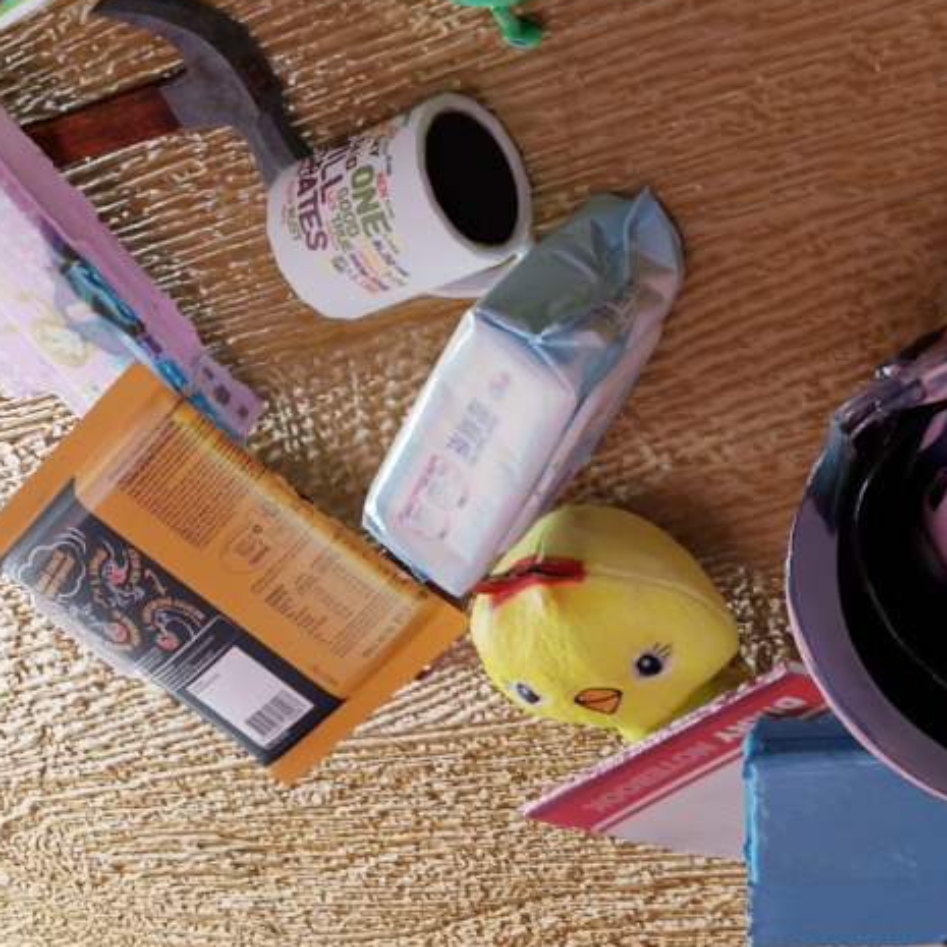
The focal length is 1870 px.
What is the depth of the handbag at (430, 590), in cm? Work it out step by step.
Endpoints: (383, 544), (418, 682)
True size ≈ 7.6 cm
Apparent size = √((418 - 383)² + (682 - 544)²) = 142 px
Distance from the camera = focal length × true size / apparent size = 1870 × 7.6 / 142 = 100.1 cm
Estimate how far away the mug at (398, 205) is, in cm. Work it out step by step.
Endpoints: (283, 275), (523, 161)
True size ≈ 11.7 cm
Apparent size = √((523 - 283)² + (275 - 161)²) = 266 px
Distance from the camera = focal length × true size / apparent size = 1870 × 11.7 / 266 = 82.3 cm
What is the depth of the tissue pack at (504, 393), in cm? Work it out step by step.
Endpoints: (650, 190), (411, 570)
True size ≈ 19.8 cm
Apparent size = √((650 - 411)² + (570 - 190)²) = 449 px
Distance from the camera = focal length × true size / apparent size = 1870 × 19.8 / 449 = 82.5 cm
